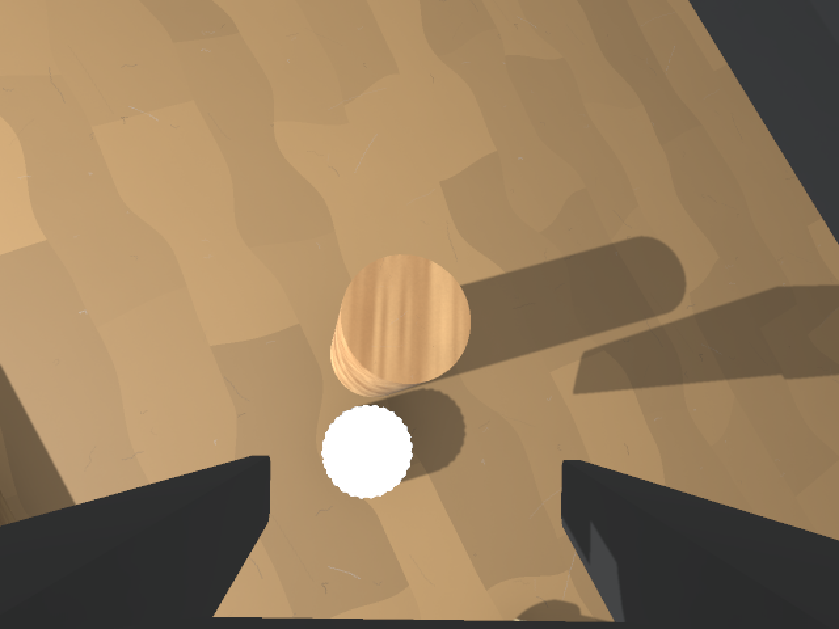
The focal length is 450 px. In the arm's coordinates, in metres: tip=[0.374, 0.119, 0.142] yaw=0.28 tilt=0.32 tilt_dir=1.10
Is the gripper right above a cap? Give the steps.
Cap: at (367, 451)
Where the gripper would land: (379, 465)
Offset right in the picture ≈ -0.005 m
Offset up in the picture ≈ 0.006 m
Picture right, in the arm's axes = (cos(yaw), sin(yaw)) = (cos(0.28), sin(0.28)) = (0.961, 0.276)
Picture up, in the arm's axes = (-sin(yaw), cos(yaw)) = (-0.276, 0.961)
Move = offset right × picture right + offset up × picture up = -0.005 × (0.961, 0.276) + 0.006 × (-0.276, 0.961) = (-0.006, 0.004) m
Target = tip + move = (0.374, 0.119) + (-0.006, 0.004) = (0.368, 0.123) m
Distance to move = √((-0.006)² + 0.004²) = 0.007 m
Lined up (within 0.02 m)? 0.007 < 0.02, so yes
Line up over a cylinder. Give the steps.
Cylinder: at (399, 326)
Where the gripper would land: (379, 465)
Offset right in the picture ≈ -0.004 m
Offset up in the picture ≈ 0.045 m
Picture right, in the arm's axes = (cos(yaw), sin(yaw)) = (cos(0.28), sin(0.28)) = (0.961, 0.276)
Picture up, in the arm's axes = (-sin(yaw), cos(yaw)) = (-0.276, 0.961)
Move = offset right × picture right + offset up × picture up = -0.004 × (0.961, 0.276) + 0.045 × (-0.276, 0.961) = (-0.016, 0.042) m
Target = tip + move = (0.374, 0.119) + (-0.016, 0.042) = (0.358, 0.161) m
Distance to move = √((-0.016)² + 0.042²) = 0.045 m
Already lined up (within 0.02 m)? 0.045 ≥ 0.02, so no
